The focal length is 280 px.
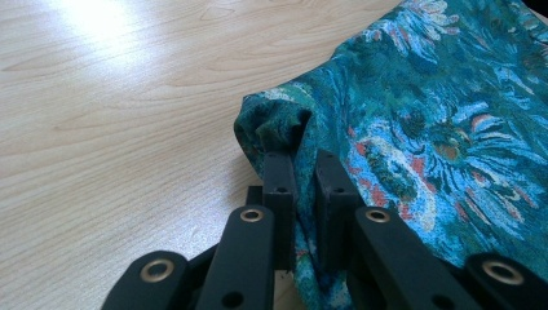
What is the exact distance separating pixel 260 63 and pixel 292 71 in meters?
0.024

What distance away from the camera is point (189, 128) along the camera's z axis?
0.523 ft

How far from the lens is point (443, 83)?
0.213 metres

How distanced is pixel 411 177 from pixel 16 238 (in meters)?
0.195

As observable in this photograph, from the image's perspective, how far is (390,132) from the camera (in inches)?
7.06

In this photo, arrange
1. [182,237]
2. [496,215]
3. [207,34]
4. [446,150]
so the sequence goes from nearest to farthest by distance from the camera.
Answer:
[182,237] < [496,215] < [446,150] < [207,34]

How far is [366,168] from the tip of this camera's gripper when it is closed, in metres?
0.065

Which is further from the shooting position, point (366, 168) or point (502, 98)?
point (502, 98)

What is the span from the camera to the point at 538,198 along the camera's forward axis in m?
0.169

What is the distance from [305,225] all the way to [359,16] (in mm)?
234

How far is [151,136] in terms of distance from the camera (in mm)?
152

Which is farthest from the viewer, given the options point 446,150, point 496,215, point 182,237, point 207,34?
point 207,34

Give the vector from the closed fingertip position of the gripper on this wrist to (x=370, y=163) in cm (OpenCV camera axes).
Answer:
(4.7, -0.3, 5.0)

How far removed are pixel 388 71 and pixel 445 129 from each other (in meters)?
0.057

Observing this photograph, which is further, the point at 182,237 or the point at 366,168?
the point at 366,168

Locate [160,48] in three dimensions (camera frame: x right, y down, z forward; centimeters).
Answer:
(-7.7, -7.3, 19.1)

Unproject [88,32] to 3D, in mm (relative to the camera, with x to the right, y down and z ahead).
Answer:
(-125, -83, 188)

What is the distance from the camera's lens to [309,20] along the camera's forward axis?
240mm

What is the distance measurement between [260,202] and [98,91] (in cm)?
13.4

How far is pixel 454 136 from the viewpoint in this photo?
0.189 m

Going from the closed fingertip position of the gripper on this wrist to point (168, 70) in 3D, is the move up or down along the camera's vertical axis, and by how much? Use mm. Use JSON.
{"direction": "up", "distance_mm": 62}

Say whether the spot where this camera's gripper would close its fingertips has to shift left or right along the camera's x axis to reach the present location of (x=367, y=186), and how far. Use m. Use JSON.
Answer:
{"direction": "right", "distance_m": 0.040}

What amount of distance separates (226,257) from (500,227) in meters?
0.164

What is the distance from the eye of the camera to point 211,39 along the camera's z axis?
20.5 centimetres

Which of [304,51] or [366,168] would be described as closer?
[366,168]

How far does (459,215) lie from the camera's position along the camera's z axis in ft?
0.505

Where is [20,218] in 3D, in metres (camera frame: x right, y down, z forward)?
(-0.109, 0.027, 0.119)
